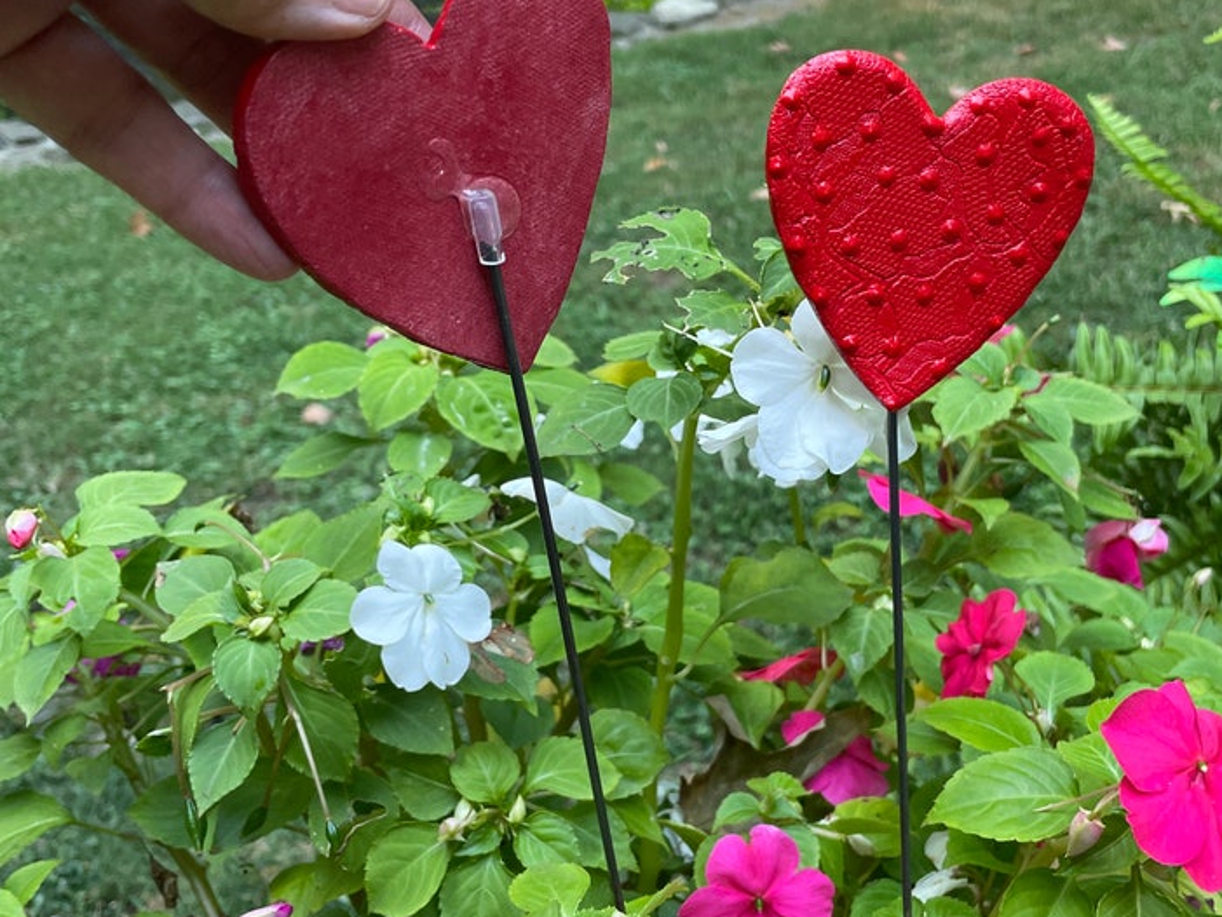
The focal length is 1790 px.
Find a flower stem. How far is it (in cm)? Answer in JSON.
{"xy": [677, 579], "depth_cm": 48.1}
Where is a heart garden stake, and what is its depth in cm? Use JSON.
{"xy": [921, 272], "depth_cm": 37.1}
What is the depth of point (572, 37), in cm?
39.1
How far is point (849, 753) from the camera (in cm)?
53.4
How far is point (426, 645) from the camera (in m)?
0.438
